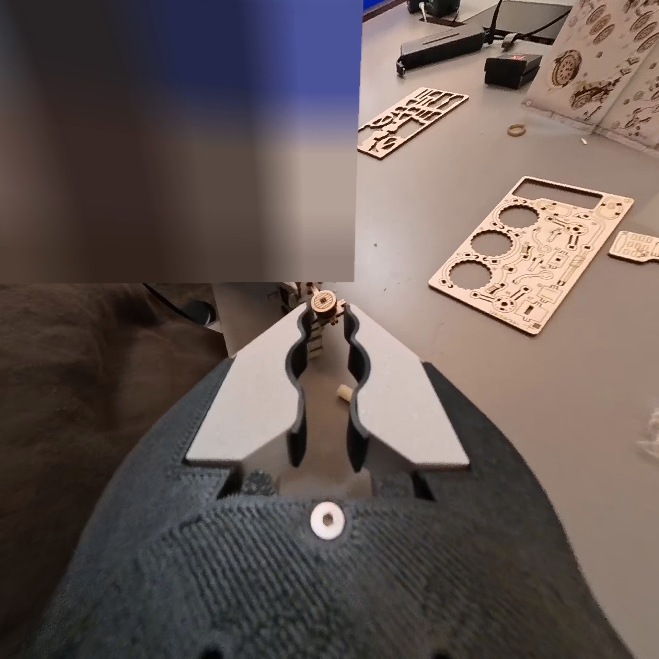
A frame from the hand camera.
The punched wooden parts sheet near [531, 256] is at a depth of 0.234 meters.
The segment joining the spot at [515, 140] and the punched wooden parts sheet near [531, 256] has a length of 0.184 meters.
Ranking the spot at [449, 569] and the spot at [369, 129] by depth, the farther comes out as the spot at [369, 129].
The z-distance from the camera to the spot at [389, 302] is 0.249 meters.
